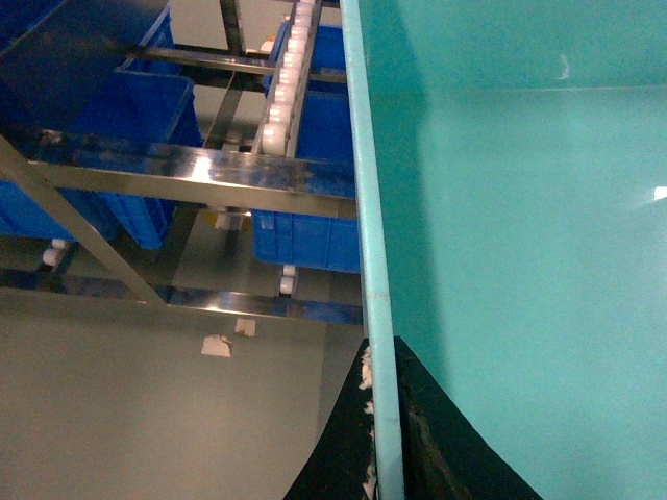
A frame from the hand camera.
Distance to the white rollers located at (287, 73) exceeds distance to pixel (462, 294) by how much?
29.2 cm
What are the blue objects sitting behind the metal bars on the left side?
Blue plastic bins
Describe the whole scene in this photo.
A smooth turquoise surface fills the right side, with its edge running down the middle of the view. To the left, a metal frame with white rollers and blue plastic containers stands above a plain grey-brown floor. A dark, pointed shape pokes in from the bottom edge.
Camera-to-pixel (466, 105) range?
20.5 cm
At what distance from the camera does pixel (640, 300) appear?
17.8 cm
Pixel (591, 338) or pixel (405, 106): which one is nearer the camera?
pixel (591, 338)
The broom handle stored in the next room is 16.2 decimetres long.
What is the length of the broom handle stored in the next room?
The broom handle is 16.2 decimetres long.
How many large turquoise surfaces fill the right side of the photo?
There is one large turquoise surface.
